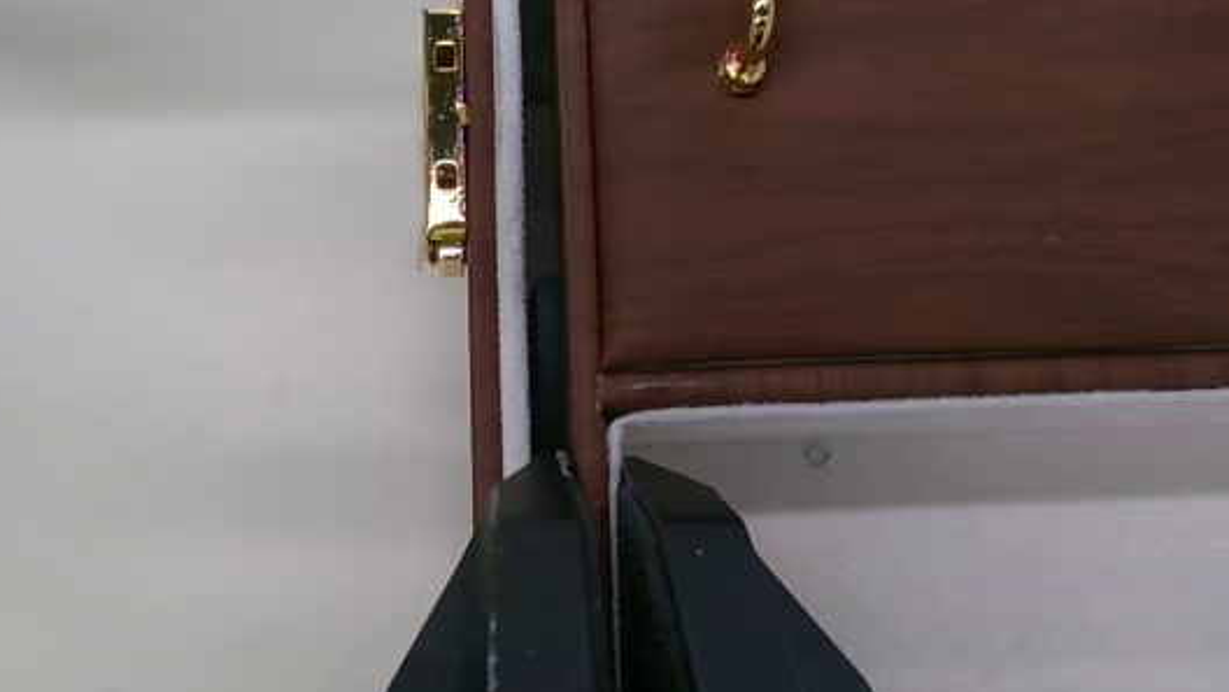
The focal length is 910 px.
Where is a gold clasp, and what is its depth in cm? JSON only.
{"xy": [445, 231], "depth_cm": 10.9}
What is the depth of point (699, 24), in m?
0.101
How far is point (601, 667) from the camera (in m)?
0.063
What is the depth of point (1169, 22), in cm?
10.0
